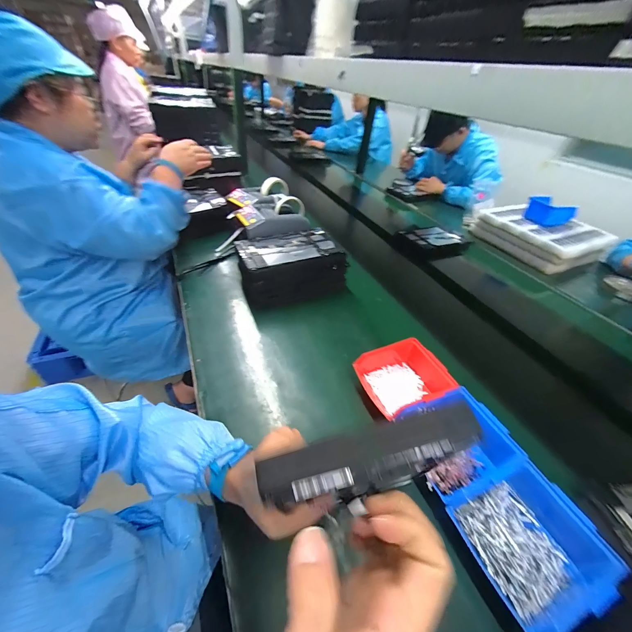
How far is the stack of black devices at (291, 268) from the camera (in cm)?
70.5
